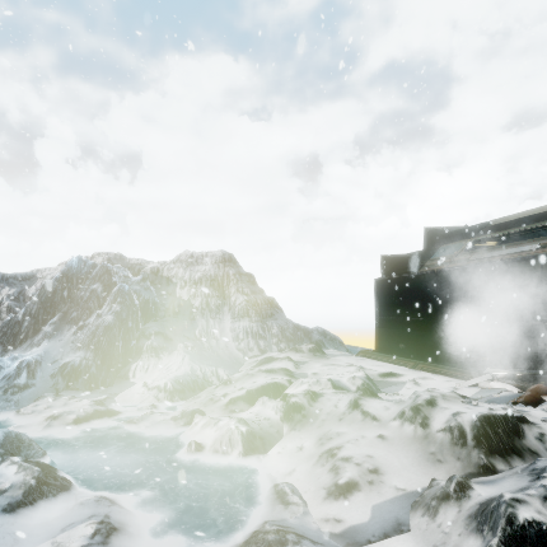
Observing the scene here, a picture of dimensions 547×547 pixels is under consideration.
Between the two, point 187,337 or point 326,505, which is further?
point 187,337

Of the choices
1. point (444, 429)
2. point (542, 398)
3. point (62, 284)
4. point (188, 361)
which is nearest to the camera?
point (444, 429)

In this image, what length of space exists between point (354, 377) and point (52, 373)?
965 cm

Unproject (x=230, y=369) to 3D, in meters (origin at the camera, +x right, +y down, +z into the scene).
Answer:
(-1.60, 3.59, 14.50)

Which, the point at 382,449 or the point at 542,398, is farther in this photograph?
the point at 542,398

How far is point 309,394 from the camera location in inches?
326

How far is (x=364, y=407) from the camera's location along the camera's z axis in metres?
7.28

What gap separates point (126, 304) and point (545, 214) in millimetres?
14283

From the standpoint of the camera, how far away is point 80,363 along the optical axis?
515 inches

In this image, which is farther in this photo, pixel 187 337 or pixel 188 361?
pixel 187 337

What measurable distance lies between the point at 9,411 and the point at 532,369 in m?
12.9

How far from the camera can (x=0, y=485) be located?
5242mm

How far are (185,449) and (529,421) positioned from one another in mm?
5698

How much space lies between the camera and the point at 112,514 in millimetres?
4908

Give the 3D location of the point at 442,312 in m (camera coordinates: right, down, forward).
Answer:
(4.79, 1.22, 12.21)

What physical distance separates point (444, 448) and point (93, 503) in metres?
5.00

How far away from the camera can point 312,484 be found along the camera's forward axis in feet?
18.9

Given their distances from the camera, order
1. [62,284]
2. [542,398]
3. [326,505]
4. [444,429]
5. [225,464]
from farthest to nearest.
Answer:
[62,284], [542,398], [225,464], [444,429], [326,505]

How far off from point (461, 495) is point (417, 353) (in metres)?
8.98

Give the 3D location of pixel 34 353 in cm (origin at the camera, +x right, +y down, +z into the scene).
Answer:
(-835, 282, 1325)

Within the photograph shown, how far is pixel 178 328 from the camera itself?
54.5 ft

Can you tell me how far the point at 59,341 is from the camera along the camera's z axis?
14.3 meters

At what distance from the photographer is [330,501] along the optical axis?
5.18 meters
